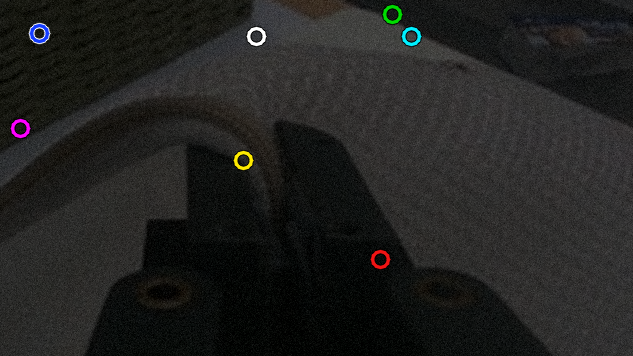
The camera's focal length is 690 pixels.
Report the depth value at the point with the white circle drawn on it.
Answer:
around 46.8 centimeters
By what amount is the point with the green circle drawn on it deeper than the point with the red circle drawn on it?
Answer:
around 155.1 centimeters
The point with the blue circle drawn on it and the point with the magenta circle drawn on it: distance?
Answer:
around 5.9 centimeters
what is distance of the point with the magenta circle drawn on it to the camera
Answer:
around 37.2 centimeters
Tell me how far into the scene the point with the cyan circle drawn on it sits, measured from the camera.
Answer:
around 46.1 centimeters
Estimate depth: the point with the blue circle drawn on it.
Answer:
around 34.9 centimeters
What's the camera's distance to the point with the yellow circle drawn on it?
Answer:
around 10.0 centimeters
